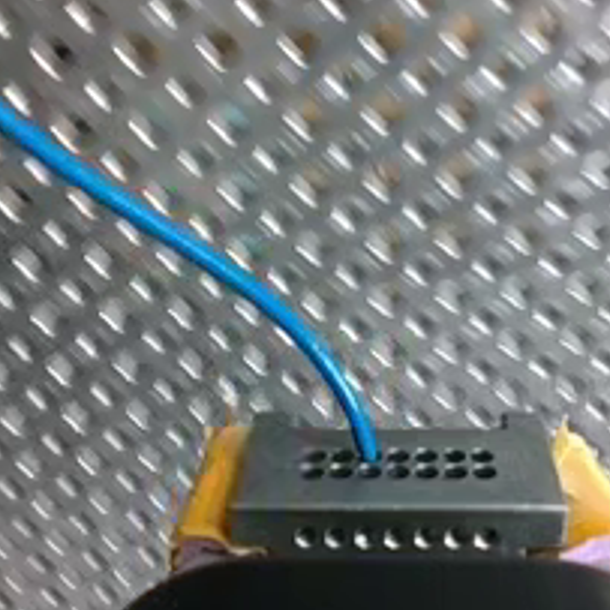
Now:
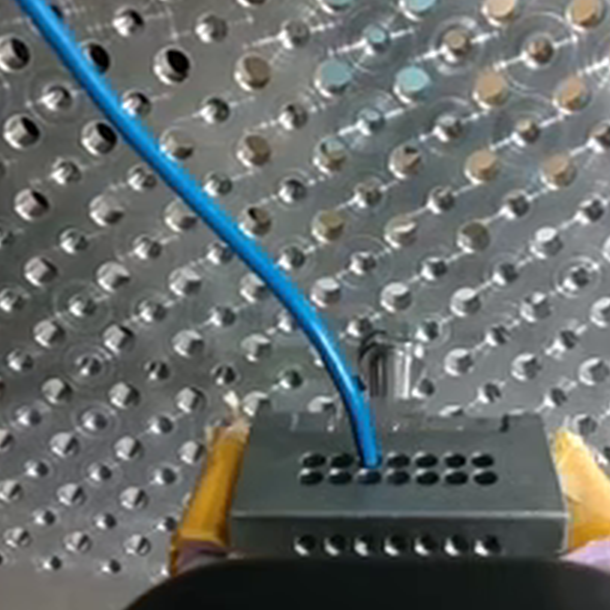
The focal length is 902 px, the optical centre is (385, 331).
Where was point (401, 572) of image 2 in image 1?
on the gripper
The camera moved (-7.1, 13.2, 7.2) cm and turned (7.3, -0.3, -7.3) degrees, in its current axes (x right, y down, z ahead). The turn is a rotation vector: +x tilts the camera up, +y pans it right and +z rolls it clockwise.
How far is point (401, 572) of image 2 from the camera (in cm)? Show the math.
In image 1: it moves with the camera, so can't triangulate
Depth: about 8.8 cm
